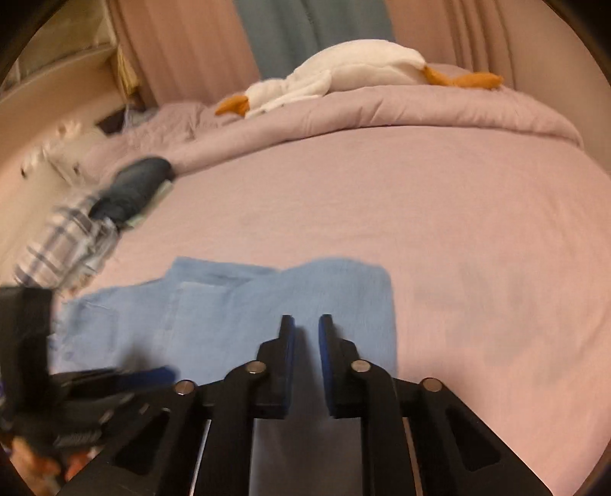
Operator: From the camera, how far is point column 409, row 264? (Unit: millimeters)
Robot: 185
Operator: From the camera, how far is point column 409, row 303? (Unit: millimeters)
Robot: 161
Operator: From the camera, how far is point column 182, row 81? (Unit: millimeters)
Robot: 955
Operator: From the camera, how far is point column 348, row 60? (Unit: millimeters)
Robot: 445
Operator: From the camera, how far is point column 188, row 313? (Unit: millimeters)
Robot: 205
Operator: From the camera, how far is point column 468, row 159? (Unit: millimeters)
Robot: 271
